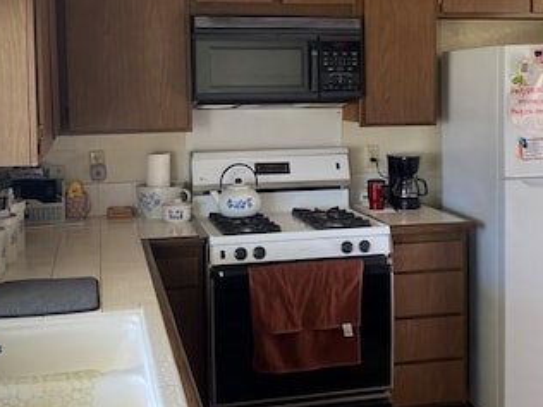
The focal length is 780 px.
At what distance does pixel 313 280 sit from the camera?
10.0 feet

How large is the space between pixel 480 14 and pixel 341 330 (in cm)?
158

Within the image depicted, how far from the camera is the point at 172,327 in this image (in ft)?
6.28

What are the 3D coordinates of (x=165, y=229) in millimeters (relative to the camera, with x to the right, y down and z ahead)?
(-431, 101, 3221)

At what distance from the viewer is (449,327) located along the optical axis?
11.0 ft

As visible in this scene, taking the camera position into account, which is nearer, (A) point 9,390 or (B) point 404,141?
(A) point 9,390

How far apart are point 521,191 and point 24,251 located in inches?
74.9

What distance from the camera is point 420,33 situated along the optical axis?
11.2 feet

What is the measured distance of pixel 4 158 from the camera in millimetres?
2085

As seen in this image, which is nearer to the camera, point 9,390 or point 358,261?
point 9,390

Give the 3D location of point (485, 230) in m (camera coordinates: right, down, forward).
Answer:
(0.90, 0.11, 3.24)

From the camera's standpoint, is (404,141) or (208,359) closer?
(208,359)

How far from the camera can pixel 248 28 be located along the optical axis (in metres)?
3.23

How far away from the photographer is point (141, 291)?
223 centimetres

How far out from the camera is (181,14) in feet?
10.5

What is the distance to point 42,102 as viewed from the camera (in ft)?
7.27

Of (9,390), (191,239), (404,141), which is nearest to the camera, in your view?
(9,390)

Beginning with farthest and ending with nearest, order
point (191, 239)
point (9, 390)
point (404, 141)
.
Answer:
point (404, 141) > point (191, 239) > point (9, 390)

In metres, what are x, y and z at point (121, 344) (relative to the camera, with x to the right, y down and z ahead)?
(-0.37, 0.35, 1.98)

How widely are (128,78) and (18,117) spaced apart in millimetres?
1157

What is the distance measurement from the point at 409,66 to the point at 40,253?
176 cm

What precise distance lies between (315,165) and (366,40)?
0.64m

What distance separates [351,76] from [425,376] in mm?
1329
